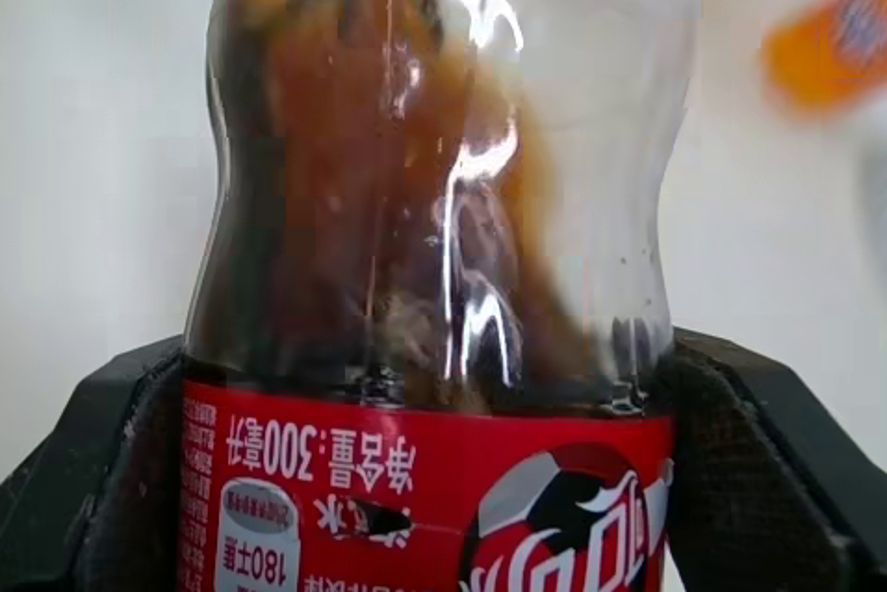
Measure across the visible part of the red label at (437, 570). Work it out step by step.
Physical size ≈ 4.9 cm
Edges: (180, 554), (660, 584)
Apparent size = √((660 − 180)² + (584 − 554)²) = 481 px
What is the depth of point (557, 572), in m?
0.066
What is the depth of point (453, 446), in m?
0.066
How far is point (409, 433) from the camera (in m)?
0.066
